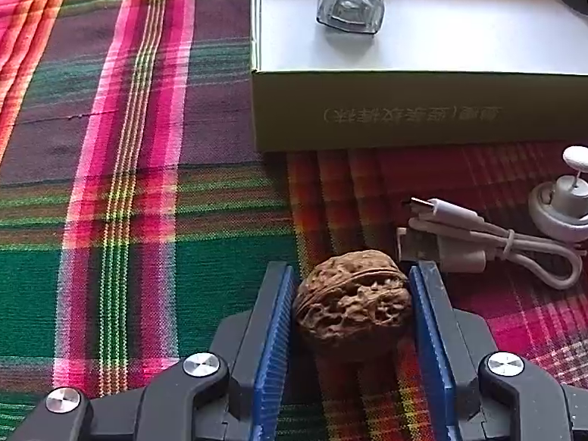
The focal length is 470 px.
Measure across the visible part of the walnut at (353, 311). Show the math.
True size ≈ 2.7 cm
Endpoints: (337, 255), (367, 360)
Size in the image = √((367 - 337)² + (360 - 255)²) = 109 px
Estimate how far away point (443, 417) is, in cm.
7.0
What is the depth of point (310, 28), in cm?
19.6
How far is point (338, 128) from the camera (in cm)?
14.7
